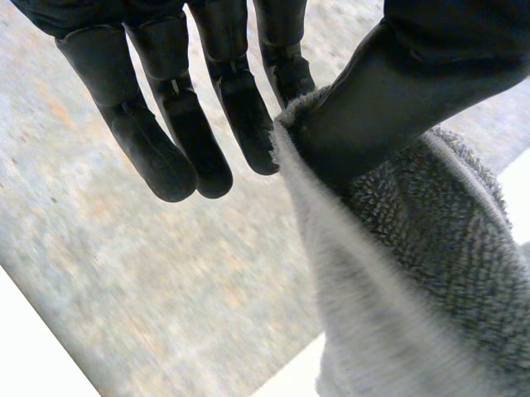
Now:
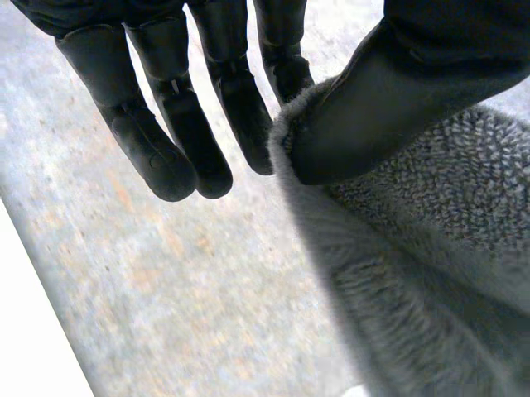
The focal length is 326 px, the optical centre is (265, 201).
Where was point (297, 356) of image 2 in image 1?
[293, 277]
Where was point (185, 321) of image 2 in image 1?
[159, 251]
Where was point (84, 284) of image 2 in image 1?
[28, 222]
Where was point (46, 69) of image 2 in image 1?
out of view
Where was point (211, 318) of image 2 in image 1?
[189, 244]
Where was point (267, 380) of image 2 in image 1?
[261, 305]
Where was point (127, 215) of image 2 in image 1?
[69, 133]
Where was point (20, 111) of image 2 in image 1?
out of view
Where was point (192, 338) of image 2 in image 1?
[169, 270]
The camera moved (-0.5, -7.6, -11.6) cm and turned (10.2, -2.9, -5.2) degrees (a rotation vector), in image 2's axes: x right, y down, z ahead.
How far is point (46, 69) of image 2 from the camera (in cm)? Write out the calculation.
In image 1: out of view, so can't triangulate
Depth by eye ~ 79.2 cm
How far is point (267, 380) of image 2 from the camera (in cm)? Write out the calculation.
In image 1: (261, 305)
Lens distortion: small
Corrected for the turn = (261, 305) rotated by (-10.2, 2.9, 5.2) degrees = (265, 373)
Disparity in y = 373 - 380 = -7 px, too small to triangulate
Depth by eye ~ 63.1 cm
